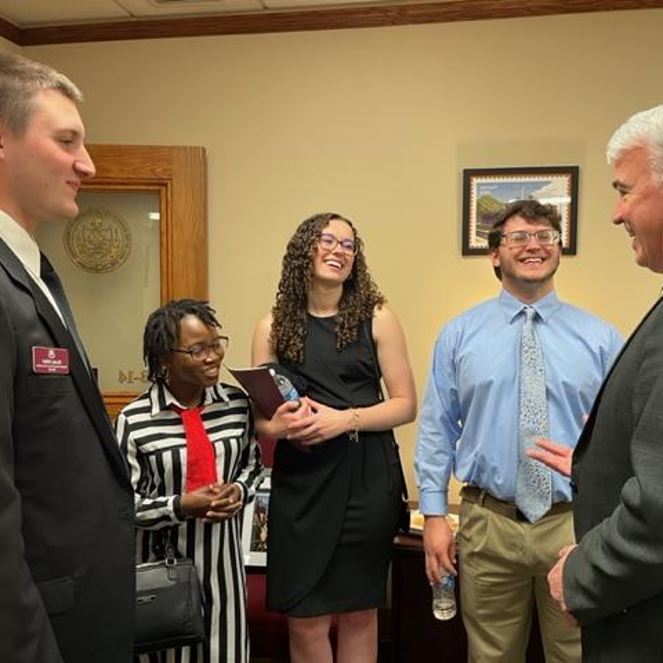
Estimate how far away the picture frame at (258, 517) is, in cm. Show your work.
Endpoints: (265, 468), (259, 567)
Real span ~ 38.4 cm
Apparent span = sqrt((265 - 259)**2 + (567 - 468)**2) = 99 px
Focal length ~ 710 px
Distance = focal length * real span / apparent span = 710 * 38.4 / 99 = 275.4 cm
